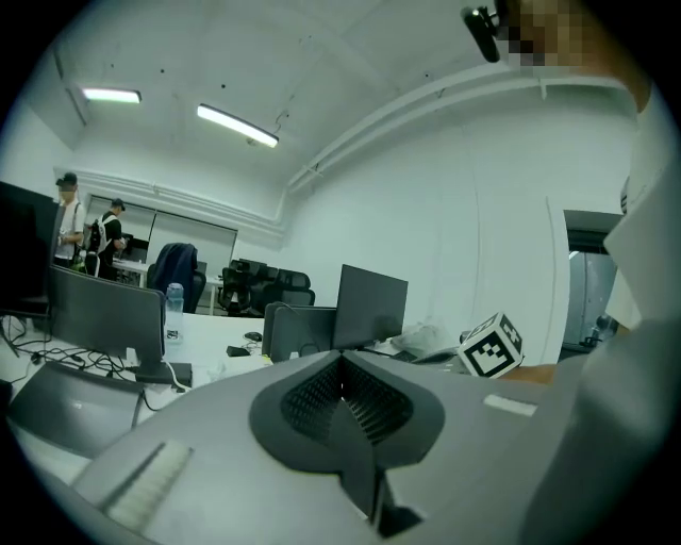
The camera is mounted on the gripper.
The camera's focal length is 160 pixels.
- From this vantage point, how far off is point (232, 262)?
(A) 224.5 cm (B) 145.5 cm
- A
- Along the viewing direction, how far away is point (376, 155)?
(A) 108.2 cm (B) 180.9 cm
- B
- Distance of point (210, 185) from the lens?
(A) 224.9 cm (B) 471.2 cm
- A
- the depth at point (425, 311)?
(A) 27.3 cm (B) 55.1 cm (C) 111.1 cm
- C
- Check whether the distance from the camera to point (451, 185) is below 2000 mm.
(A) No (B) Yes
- B
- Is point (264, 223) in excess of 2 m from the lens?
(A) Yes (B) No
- A
